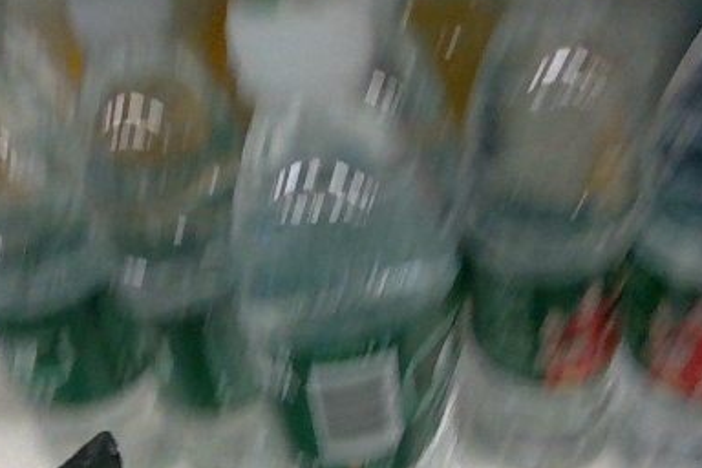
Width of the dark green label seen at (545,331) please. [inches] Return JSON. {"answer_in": 2.1}
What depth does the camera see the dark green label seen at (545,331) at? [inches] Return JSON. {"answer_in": 10.3}
